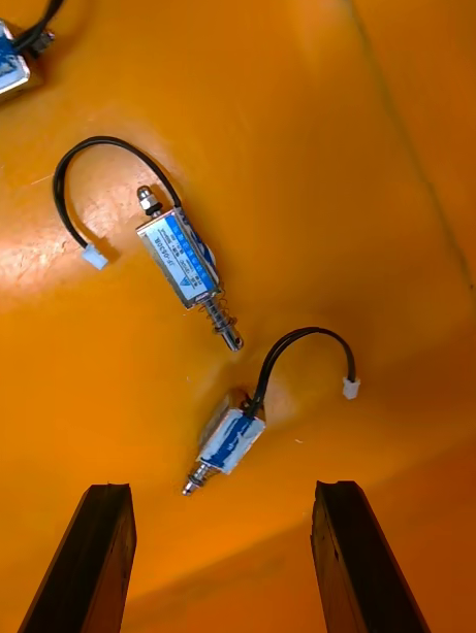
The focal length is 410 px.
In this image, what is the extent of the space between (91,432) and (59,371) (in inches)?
1.17

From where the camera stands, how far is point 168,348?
0.504 feet

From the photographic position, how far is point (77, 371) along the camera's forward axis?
155 millimetres

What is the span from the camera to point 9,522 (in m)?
0.182

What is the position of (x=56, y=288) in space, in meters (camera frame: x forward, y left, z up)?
(0.142, 0.065, 0.010)

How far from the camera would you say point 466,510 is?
0.520 ft

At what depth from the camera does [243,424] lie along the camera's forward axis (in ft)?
0.502

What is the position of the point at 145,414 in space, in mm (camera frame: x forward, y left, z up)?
(164, 38, -40)

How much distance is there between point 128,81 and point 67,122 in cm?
2.3

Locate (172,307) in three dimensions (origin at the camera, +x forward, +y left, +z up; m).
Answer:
(0.148, 0.024, 0.003)

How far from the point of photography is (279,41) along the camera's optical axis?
0.387ft

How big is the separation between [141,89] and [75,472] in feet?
0.499

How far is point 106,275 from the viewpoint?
0.465 ft

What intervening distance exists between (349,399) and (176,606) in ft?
0.430

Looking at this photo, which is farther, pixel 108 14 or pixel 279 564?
pixel 279 564

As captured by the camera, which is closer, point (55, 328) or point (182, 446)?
point (55, 328)

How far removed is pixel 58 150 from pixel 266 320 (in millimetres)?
91

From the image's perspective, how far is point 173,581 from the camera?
19.9 centimetres

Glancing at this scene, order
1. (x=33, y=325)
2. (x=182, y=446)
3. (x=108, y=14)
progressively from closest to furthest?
1. (x=108, y=14)
2. (x=33, y=325)
3. (x=182, y=446)

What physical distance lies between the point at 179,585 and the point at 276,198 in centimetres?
18.6

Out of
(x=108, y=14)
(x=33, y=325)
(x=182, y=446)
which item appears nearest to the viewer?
(x=108, y=14)

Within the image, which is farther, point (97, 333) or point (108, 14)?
point (97, 333)

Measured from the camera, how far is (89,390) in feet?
0.520
